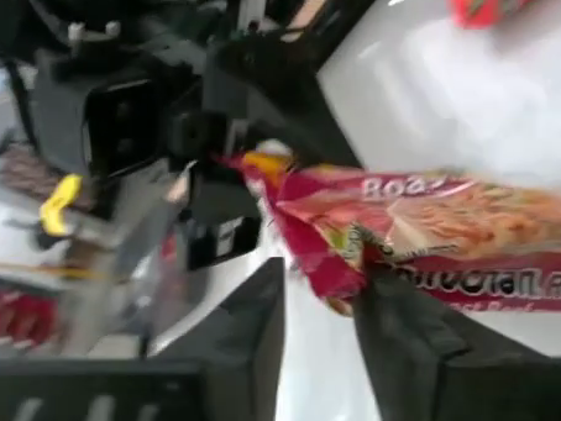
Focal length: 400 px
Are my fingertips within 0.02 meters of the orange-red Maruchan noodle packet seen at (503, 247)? no
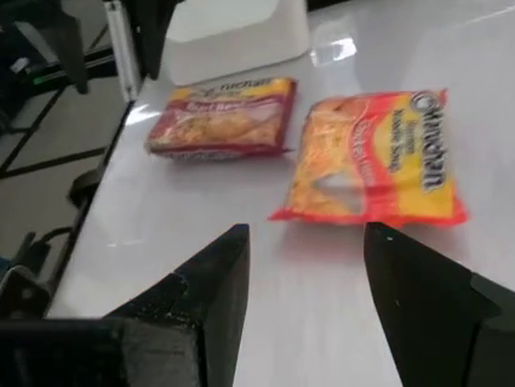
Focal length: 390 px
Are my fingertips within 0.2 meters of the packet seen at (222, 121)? no
